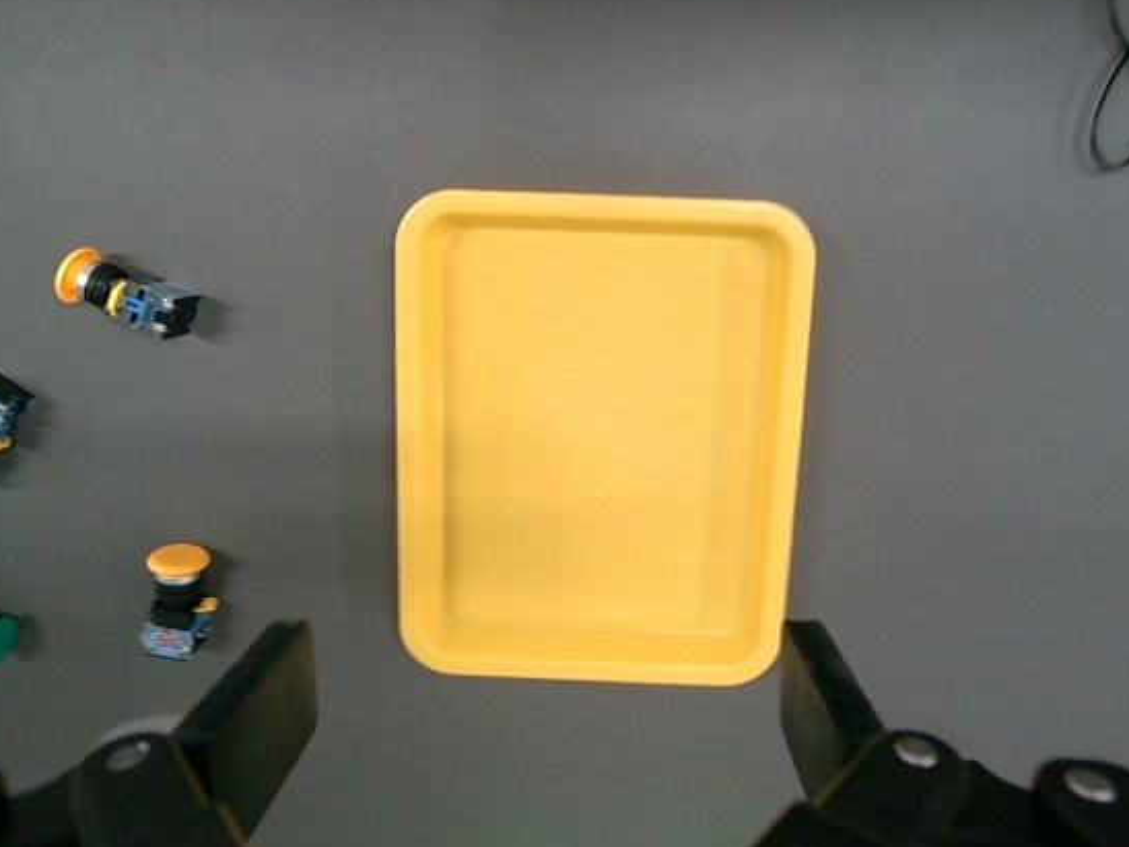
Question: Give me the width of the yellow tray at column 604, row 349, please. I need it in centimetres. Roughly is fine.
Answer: 26 centimetres

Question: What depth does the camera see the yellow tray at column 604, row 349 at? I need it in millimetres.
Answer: 542 millimetres

